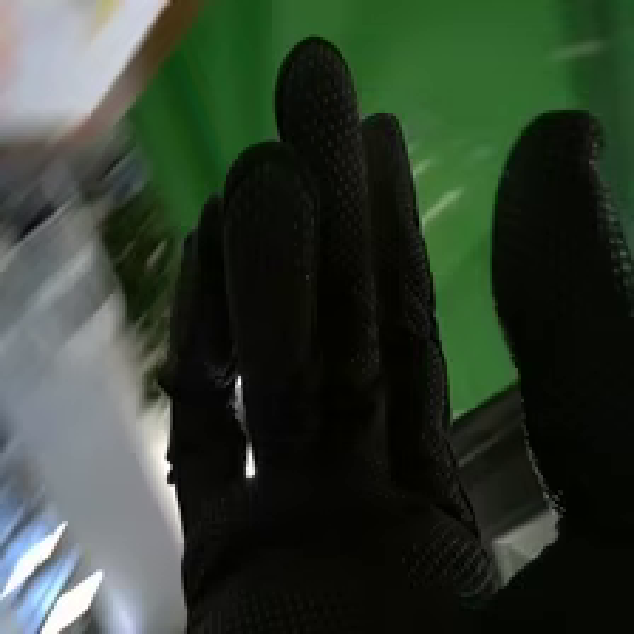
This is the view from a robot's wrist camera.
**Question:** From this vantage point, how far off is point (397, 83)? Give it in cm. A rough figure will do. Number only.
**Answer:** 113

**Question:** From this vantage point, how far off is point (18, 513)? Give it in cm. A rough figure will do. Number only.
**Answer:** 310

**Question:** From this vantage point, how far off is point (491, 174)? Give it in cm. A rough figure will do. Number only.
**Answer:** 115

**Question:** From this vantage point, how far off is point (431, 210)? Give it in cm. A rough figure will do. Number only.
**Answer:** 120

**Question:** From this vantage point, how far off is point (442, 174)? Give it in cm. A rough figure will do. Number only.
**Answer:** 117

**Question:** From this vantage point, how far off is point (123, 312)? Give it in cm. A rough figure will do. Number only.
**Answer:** 244

